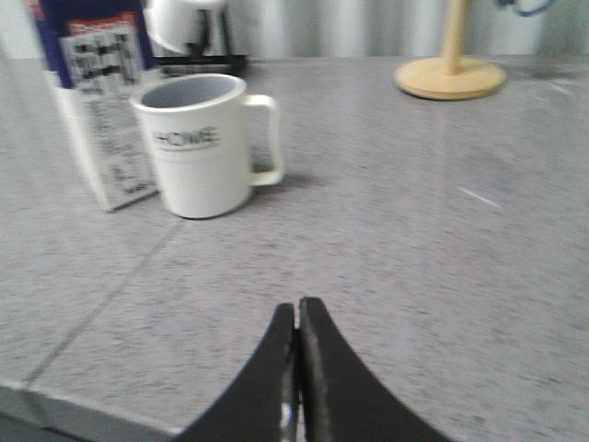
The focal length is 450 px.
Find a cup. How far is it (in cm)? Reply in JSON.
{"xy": [190, 115], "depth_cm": 32.0}
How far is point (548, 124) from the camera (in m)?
0.456
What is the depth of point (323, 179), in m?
0.409
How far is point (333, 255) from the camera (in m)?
0.320
